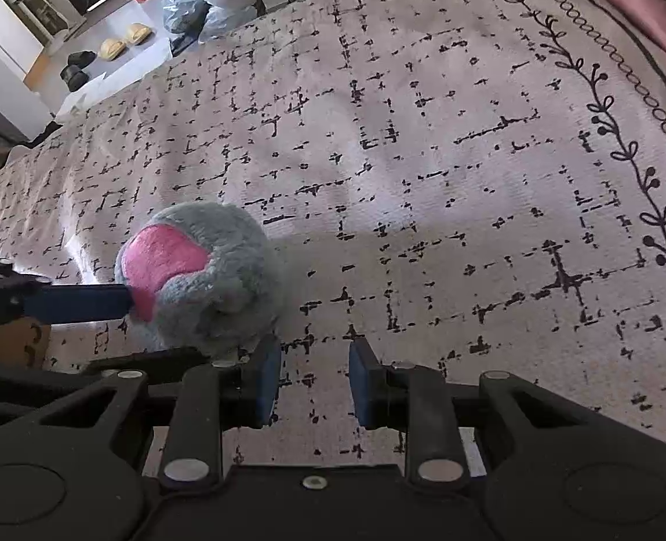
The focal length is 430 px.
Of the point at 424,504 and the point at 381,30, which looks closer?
the point at 424,504

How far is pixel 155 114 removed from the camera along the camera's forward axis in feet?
1.257

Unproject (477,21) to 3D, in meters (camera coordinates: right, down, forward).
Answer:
(0.112, -0.186, 0.274)

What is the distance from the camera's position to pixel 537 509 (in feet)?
0.155

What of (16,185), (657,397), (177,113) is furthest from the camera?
(16,185)

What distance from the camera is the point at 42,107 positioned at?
61.56 inches

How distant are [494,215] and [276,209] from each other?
0.134 metres

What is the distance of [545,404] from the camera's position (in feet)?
0.251

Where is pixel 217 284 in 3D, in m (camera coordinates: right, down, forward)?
(-0.050, 0.006, 0.183)

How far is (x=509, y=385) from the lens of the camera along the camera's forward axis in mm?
85

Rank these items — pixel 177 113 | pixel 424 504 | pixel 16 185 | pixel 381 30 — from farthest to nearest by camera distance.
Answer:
1. pixel 16 185
2. pixel 177 113
3. pixel 381 30
4. pixel 424 504

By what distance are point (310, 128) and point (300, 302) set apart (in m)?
0.131

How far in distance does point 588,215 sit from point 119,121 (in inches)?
17.35

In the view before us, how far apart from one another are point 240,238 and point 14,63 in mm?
2872

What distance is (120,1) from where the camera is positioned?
2.236 metres

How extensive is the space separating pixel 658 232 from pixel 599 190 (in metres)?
0.039

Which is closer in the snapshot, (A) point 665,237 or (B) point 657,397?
(B) point 657,397

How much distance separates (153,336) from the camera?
0.193 meters

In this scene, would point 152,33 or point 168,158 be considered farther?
point 152,33

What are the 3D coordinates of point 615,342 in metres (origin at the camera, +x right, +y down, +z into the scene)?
(0.126, 0.034, 0.162)

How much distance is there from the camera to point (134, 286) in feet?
0.646

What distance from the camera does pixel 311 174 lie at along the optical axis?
0.275m

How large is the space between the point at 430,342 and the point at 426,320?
0.011 meters
